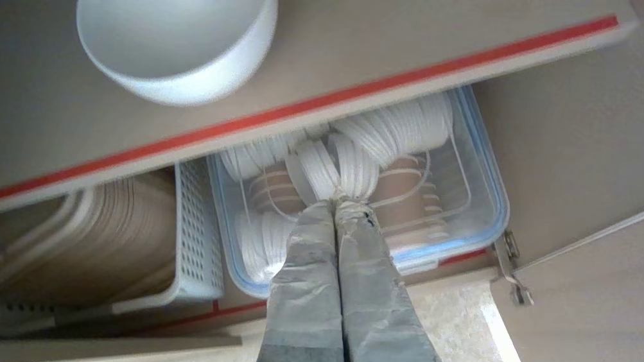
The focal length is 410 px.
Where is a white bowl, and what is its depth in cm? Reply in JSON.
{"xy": [179, 49], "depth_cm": 26.5}
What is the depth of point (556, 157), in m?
0.348
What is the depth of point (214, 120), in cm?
27.2
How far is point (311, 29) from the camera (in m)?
0.276
